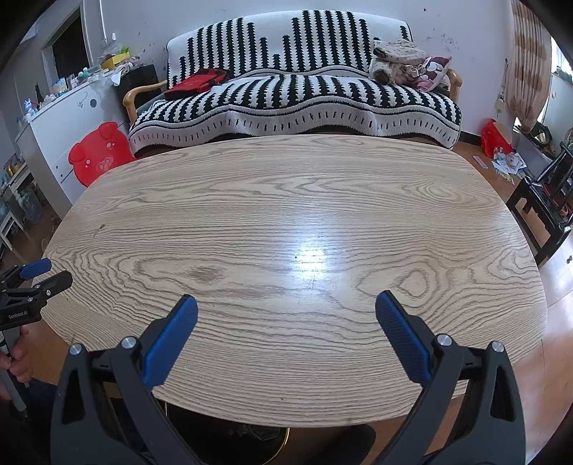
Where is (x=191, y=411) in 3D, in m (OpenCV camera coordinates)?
(-0.101, 0.184, 0.156)

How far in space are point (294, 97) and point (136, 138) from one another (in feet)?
2.61

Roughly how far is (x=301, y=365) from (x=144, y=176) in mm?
532

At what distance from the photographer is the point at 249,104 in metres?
0.76

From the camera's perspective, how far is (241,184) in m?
0.38

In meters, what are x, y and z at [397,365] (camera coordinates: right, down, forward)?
(0.111, 0.132, 0.172)

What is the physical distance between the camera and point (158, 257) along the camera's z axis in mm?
286

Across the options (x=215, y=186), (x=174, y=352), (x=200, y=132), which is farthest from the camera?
(x=200, y=132)

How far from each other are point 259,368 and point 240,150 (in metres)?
0.43

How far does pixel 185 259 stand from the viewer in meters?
0.28

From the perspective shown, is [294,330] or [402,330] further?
[294,330]

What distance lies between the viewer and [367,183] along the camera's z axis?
0.35m

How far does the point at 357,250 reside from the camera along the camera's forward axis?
0.27 m

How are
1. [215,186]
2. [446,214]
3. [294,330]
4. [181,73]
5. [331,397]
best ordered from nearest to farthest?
1. [331,397]
2. [294,330]
3. [446,214]
4. [215,186]
5. [181,73]

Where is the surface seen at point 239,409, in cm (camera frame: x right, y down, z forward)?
(-4.7, 16.9, 15.8)

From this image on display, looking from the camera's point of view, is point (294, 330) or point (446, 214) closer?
point (294, 330)

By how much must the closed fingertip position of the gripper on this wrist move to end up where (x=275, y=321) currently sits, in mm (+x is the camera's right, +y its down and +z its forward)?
(-13, 55, 90)

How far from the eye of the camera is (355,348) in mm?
191

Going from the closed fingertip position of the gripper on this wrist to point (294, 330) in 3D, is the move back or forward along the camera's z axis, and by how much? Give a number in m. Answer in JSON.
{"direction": "forward", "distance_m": 0.082}

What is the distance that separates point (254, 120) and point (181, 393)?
0.89 meters

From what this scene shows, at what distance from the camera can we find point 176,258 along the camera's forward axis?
0.929ft

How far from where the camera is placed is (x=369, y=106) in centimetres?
71.3

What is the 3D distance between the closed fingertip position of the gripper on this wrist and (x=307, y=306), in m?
0.11

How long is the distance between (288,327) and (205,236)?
17.8 centimetres

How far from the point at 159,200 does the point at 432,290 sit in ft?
1.57

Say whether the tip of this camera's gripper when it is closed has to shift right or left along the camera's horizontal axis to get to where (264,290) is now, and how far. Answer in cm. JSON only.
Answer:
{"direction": "left", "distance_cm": 2.7}

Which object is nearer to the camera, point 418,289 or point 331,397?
point 331,397
